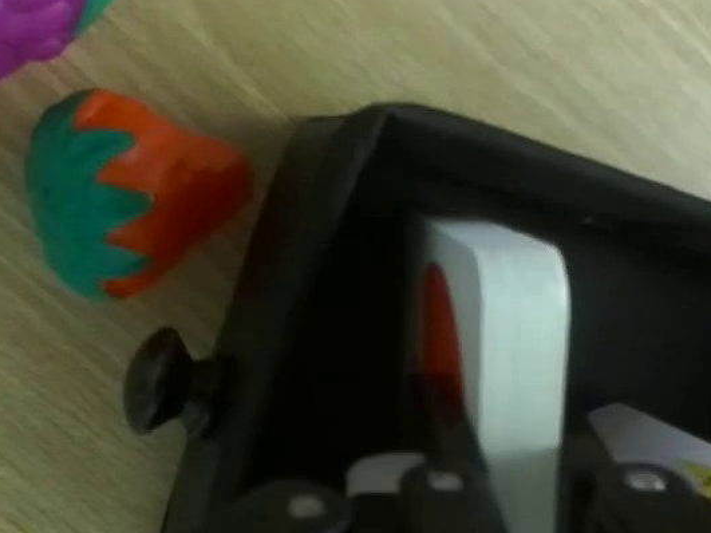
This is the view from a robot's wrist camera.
1. If I'm looking through this camera, how far away is pixel [190, 277]?
A: 44cm B: 24cm C: 81cm D: 13cm
B
2. Now determine: pixel [662, 153] or pixel [176, 235], which is farther from the camera?
A: pixel [176, 235] B: pixel [662, 153]
B
3. how much farther is pixel [597, 16] compared to pixel [593, 465]
A: 7cm B: 12cm
B
4. What's the distance from my viewpoint to pixel [601, 22]?
A: 26cm B: 55cm C: 12cm
A
5. Estimate how far from the lens pixel [12, 358] is.
A: 24cm B: 47cm C: 92cm D: 12cm
A
